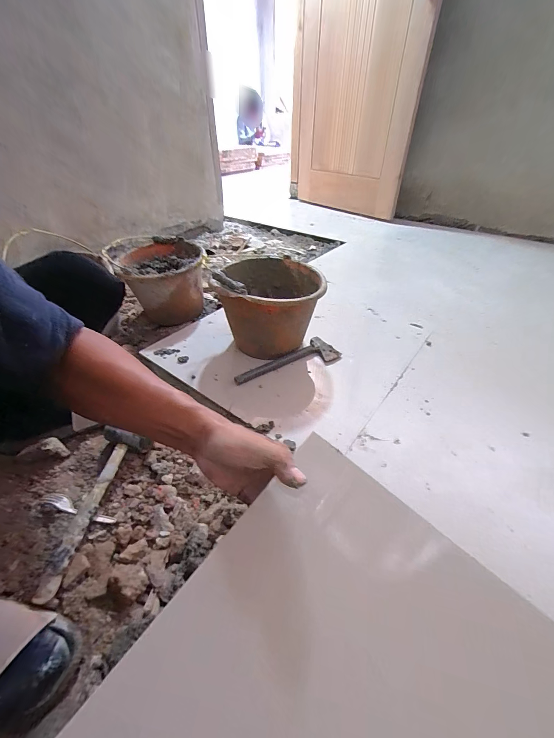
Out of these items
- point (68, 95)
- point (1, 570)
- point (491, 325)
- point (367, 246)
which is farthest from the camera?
point (367, 246)

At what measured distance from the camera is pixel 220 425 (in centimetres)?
29.1

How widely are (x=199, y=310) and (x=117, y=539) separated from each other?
2.380ft

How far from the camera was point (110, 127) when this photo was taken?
125.2 cm

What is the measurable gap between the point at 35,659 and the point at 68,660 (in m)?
0.04

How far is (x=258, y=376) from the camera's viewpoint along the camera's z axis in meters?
0.74

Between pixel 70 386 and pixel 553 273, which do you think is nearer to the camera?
pixel 70 386

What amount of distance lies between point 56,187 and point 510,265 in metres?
1.75

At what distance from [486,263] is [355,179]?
97.5cm

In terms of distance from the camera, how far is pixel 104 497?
55.4 centimetres

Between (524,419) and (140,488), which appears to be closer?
(140,488)

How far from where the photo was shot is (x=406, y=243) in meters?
1.48

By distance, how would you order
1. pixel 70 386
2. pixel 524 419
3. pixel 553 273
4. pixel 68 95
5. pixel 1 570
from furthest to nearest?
pixel 553 273 → pixel 68 95 → pixel 524 419 → pixel 1 570 → pixel 70 386

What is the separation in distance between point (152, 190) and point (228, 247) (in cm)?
43.0

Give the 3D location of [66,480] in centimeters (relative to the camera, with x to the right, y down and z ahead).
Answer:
(-39.8, 21.1, 57.0)

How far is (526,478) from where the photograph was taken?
53.6cm

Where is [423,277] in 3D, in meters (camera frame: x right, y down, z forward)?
(0.582, -0.363, 1.193)

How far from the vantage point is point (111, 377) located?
12.00 inches

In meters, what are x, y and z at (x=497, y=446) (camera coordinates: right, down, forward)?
(0.428, 0.150, 0.584)

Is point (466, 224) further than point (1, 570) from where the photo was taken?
Yes

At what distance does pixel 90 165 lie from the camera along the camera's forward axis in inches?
46.10

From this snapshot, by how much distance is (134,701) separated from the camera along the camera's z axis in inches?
16.23

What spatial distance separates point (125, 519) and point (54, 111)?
1.38 meters
